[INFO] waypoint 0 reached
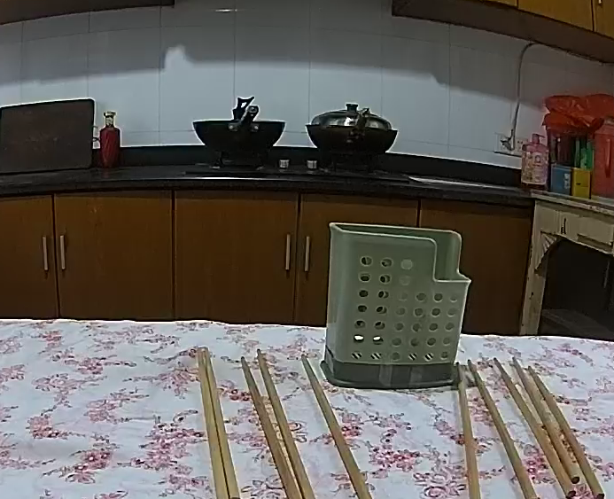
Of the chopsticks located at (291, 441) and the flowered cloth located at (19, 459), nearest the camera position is the flowered cloth.
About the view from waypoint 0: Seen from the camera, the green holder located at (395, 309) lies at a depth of 49.0 centimeters.
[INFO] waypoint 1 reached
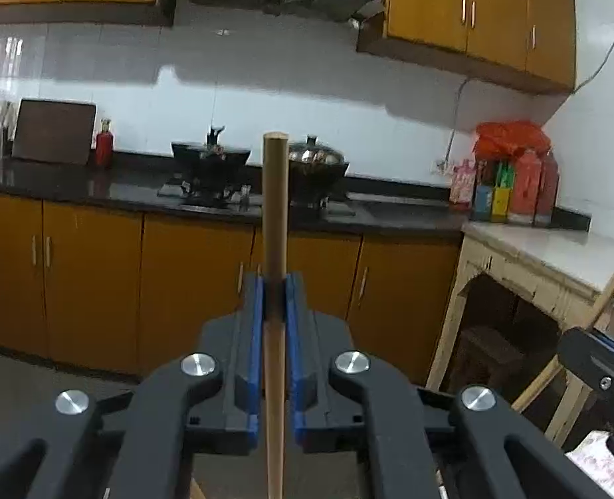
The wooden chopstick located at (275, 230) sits 11.2 centimeters from the camera.
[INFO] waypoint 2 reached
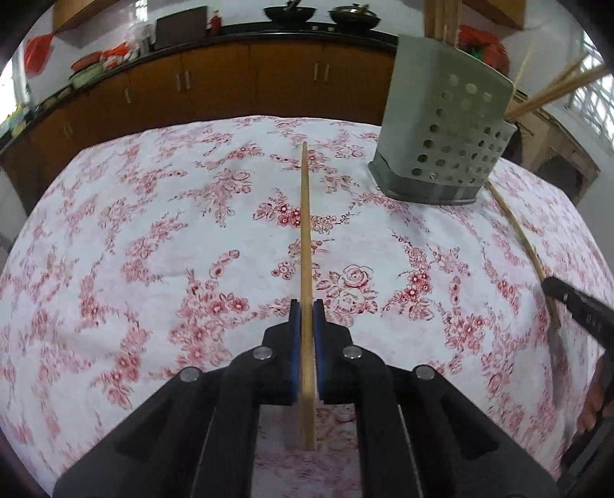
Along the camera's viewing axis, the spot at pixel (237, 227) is 16.6 centimeters out.
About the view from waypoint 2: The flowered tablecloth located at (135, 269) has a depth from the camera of 13.7 centimeters.
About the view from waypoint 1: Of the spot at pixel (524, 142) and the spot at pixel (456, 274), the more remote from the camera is the spot at pixel (524, 142).
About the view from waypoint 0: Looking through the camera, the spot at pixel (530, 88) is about 226.6 centimeters away.
